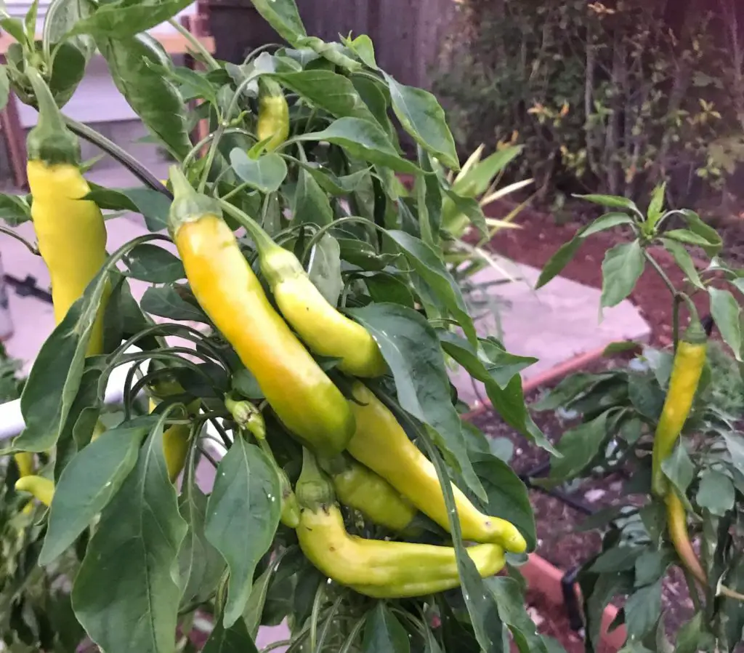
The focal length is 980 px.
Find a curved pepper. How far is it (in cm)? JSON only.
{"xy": [64, 211], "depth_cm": 44.6}
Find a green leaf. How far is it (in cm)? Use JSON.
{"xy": [134, 562], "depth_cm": 40.6}
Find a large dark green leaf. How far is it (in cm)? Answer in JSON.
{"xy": [421, 377], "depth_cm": 42.2}
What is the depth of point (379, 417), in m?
0.45
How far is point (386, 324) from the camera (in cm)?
42.3
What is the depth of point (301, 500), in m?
0.45
